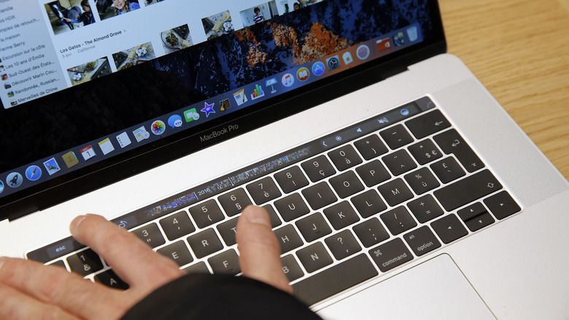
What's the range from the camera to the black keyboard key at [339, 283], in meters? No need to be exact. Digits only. 0.39
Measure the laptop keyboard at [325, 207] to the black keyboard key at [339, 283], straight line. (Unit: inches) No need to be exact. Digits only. 2
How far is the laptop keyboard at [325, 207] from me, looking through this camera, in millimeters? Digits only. 413
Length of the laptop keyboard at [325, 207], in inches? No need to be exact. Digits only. 11
